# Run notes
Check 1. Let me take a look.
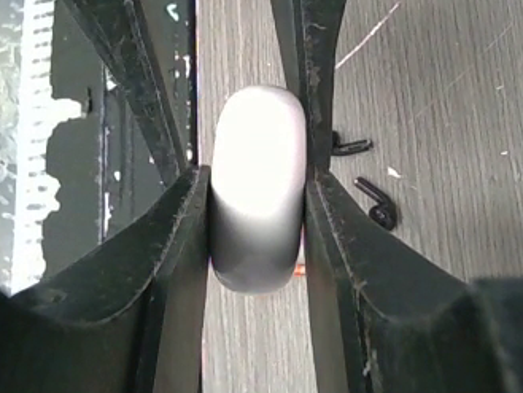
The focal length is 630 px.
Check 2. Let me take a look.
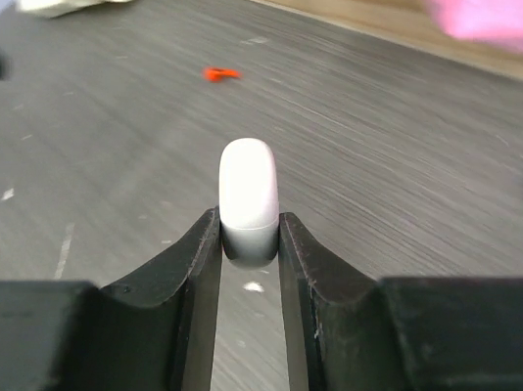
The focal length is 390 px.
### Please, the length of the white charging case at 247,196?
About 47mm

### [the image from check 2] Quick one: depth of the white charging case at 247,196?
About 130mm

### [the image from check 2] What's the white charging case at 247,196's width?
About 21mm

